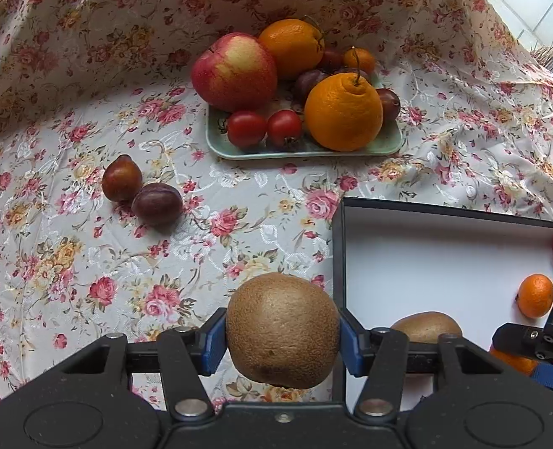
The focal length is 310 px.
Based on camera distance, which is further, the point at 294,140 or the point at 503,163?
the point at 503,163

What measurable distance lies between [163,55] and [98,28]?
0.084 m

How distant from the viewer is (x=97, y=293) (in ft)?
0.718

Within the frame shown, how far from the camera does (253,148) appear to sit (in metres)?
0.274

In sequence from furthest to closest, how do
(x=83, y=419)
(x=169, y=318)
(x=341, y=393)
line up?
1. (x=169, y=318)
2. (x=341, y=393)
3. (x=83, y=419)

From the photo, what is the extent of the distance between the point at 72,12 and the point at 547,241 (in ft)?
1.842

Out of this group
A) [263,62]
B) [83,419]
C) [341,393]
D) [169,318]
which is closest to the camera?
[83,419]

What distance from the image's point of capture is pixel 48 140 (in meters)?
0.273

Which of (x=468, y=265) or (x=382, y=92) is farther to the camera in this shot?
(x=382, y=92)

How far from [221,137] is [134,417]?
0.845 ft

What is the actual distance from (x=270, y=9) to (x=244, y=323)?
30.4cm

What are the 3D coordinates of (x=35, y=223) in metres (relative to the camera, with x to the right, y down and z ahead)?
(-0.232, -0.005, 0.238)

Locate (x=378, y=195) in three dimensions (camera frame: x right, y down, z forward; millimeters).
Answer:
(89, -26, 263)

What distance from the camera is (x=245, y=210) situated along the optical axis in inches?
9.98

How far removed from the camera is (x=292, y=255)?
24.1 cm

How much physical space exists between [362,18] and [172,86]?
8.87 inches

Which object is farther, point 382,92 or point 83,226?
point 382,92

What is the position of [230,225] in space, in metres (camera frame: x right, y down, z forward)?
(-0.036, 0.001, 0.248)

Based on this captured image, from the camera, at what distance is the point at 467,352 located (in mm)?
78

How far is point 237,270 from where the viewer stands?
234 mm

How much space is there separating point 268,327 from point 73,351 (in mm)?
192

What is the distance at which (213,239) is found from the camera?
0.242 meters

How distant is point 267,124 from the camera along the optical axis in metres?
0.262
